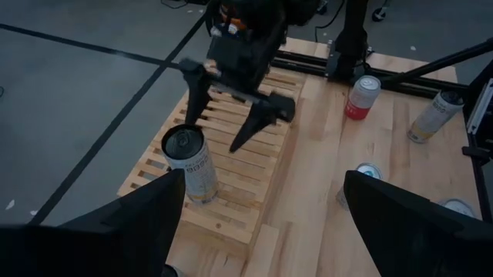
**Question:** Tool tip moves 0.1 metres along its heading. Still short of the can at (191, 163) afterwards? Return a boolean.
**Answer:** True

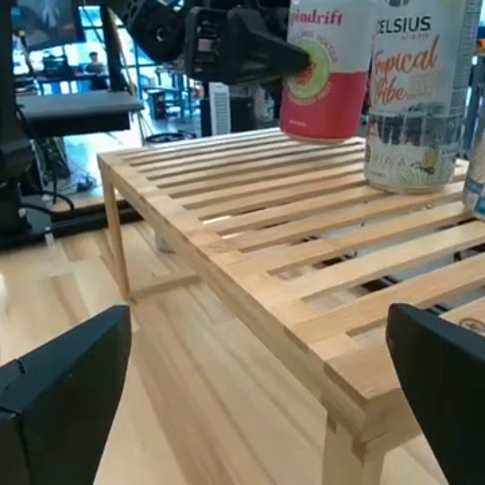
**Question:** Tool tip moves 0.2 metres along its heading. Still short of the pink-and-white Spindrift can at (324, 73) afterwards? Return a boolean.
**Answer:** True

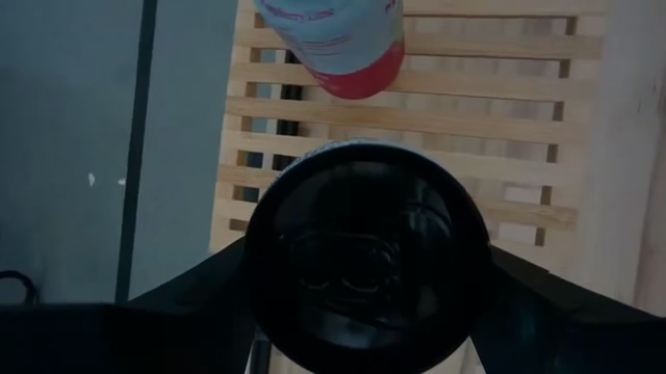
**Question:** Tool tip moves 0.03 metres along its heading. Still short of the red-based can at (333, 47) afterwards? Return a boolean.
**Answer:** True

